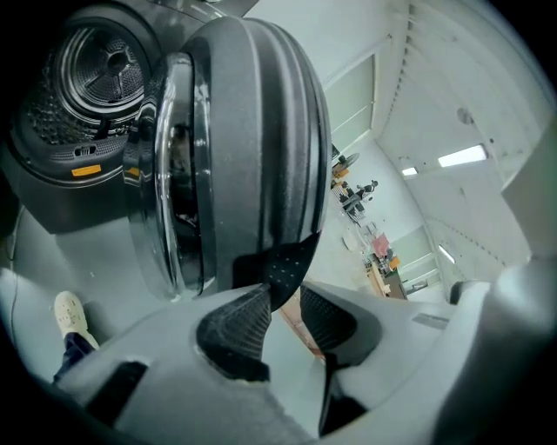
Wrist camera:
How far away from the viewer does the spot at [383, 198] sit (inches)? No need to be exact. Around 165 in
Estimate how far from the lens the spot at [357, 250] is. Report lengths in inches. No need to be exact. Around 126 in
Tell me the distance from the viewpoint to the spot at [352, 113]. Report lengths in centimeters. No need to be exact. Around 217 cm
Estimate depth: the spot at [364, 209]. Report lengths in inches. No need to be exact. Around 179 in
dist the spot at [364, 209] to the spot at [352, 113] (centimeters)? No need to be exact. Around 347 cm
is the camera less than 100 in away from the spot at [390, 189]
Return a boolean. False
